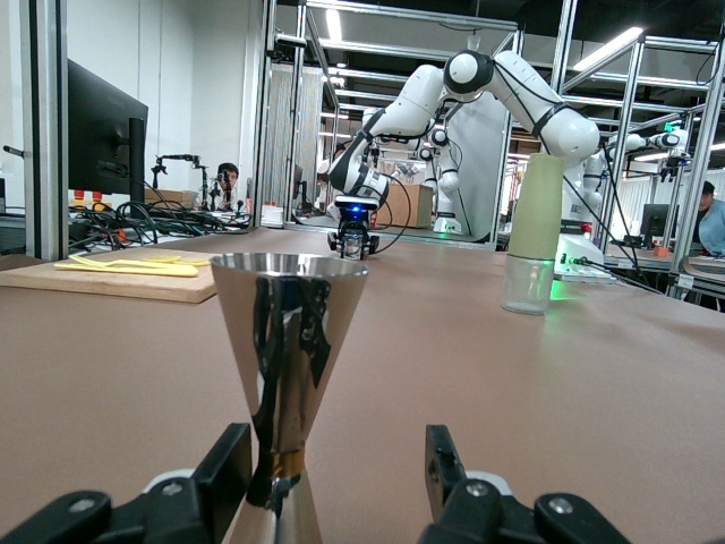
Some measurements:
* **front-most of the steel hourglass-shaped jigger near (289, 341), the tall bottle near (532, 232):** The steel hourglass-shaped jigger
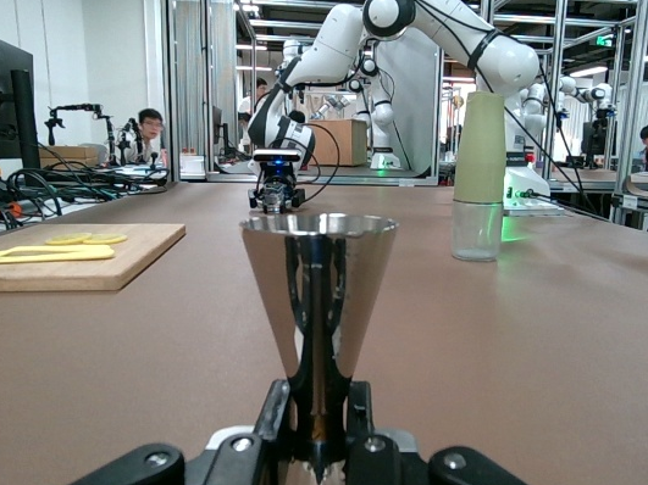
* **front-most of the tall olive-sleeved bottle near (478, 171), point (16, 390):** Point (16, 390)
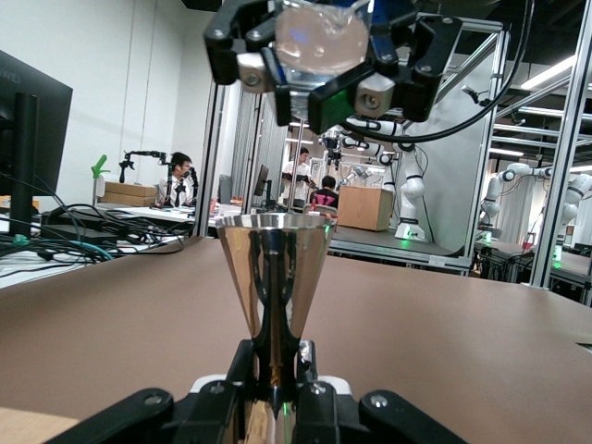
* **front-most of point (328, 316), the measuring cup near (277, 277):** The measuring cup near (277, 277)
